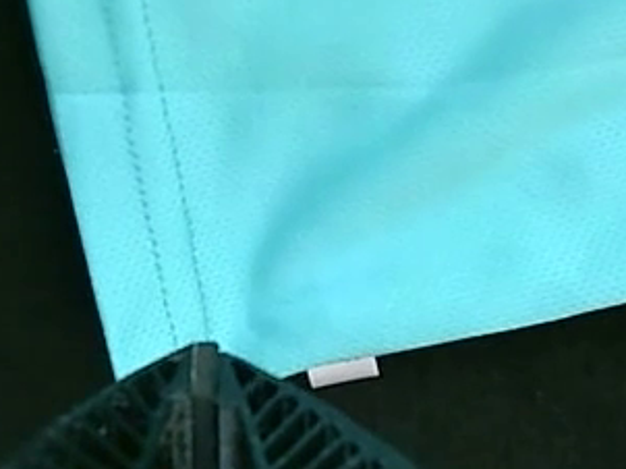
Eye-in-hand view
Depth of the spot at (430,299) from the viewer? Around 7.1in
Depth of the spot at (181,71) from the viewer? Around 6.8in
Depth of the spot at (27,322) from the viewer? Around 7.7in
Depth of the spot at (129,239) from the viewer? Around 6.9in
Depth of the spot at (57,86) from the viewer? Around 6.8in
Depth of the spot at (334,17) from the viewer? Around 6.9in
